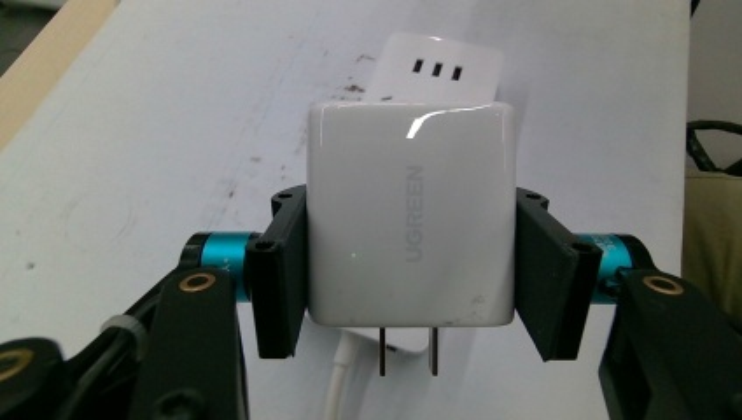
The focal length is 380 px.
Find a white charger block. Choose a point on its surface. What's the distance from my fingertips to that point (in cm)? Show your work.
Where the fingertips would meet: pixel (403, 235), depth: about 11.4 cm
White charger block: pixel (410, 179), depth: about 8.8 cm
Ahead = object depth - fingertip depth = 8.8 - 11.4 = -2.6 cm
Right of the fingertips: about -0.1 cm
Down from the fingertips: about -1.5 cm
Total distance = sqrt(ahead^2 + right^2 + down^2) = sqrt((-2.6)^2 + (-0.1)^2 + (-1.5)^2) = 3.0 cm
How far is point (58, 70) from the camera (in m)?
0.342
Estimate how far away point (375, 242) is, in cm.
9.0
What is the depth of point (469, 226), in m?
0.089
